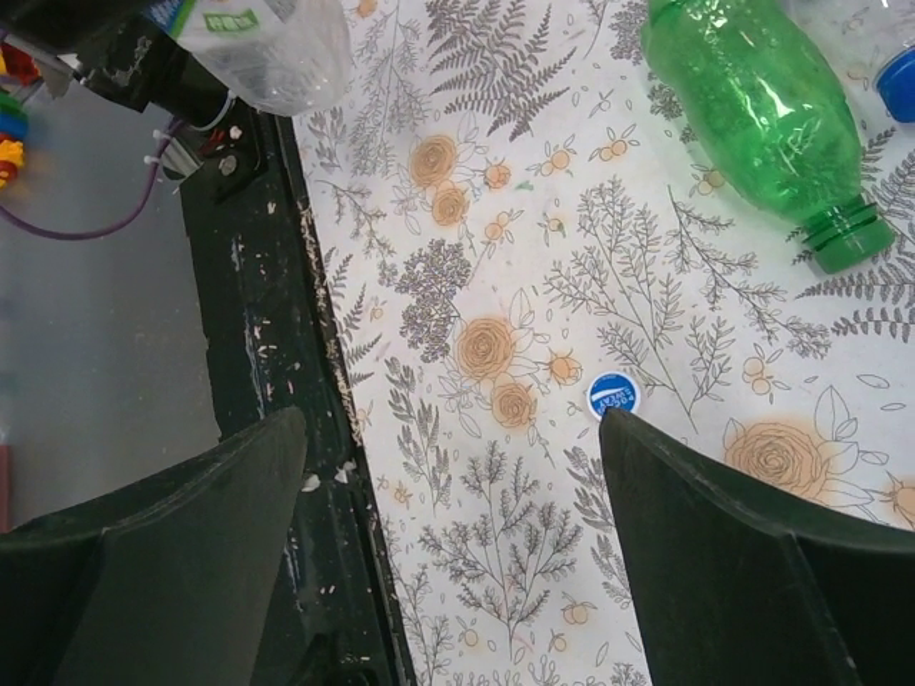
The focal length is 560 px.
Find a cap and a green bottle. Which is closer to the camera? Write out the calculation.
Cap: at (615, 389), depth ≈ 29.7 cm
Green bottle: at (758, 89), depth ≈ 24.7 cm
Comparison: 24.7 < 29.7
Closer to the camera: green bottle
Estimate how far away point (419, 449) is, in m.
0.367
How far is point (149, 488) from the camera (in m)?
0.092
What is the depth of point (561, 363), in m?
0.330
